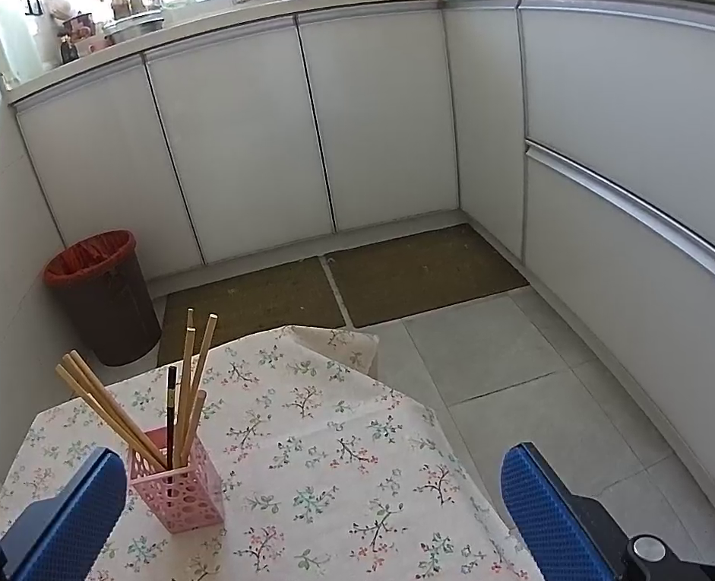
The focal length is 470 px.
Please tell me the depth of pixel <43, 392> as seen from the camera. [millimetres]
908

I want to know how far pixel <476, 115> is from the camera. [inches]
45.7

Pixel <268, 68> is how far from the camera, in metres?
1.107

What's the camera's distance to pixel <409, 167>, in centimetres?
135.1

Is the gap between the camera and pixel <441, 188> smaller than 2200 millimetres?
Yes.

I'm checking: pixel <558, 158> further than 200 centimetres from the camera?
No.

